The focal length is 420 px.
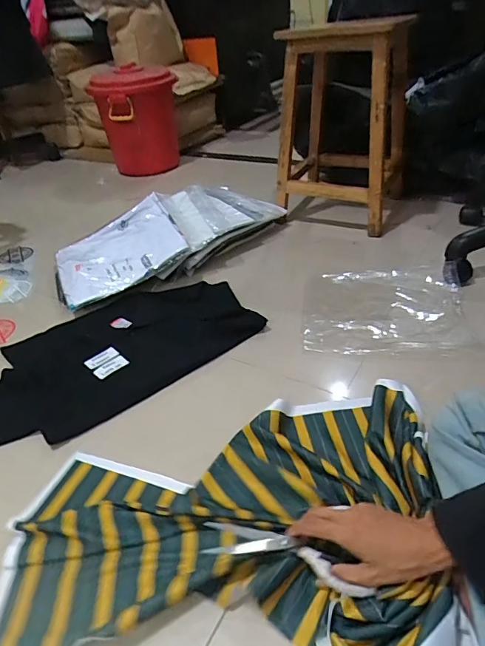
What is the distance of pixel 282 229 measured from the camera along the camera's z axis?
49.30 inches

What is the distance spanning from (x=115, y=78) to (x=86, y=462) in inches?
59.90

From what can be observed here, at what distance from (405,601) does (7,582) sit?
0.474m

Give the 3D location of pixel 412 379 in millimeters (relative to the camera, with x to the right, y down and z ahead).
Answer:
(299, 100, 748)

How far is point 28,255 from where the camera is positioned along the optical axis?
1274mm

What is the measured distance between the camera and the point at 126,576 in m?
0.522

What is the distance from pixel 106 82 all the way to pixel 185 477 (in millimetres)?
1562

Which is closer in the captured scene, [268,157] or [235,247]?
[235,247]

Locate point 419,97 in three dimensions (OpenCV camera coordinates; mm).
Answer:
(555, -706, 1332)

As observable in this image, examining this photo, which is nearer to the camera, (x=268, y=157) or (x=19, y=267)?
(x=19, y=267)

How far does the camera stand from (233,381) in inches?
30.84

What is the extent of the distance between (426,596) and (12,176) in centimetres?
206.1

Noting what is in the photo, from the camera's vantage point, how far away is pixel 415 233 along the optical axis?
1.254 m

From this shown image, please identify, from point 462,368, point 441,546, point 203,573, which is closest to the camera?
point 441,546

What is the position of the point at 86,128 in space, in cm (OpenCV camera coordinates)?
(-78.7, -98.2, 214.8)

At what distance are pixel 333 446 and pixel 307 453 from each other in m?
0.056

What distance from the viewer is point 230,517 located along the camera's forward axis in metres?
0.553

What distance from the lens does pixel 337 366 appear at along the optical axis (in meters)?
0.793

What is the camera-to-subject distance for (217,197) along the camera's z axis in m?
1.234

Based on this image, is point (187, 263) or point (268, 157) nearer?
point (187, 263)

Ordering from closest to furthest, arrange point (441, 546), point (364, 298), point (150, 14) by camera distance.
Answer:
1. point (441, 546)
2. point (364, 298)
3. point (150, 14)

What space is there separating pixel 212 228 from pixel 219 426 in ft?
1.681

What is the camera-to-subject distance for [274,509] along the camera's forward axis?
0.572m
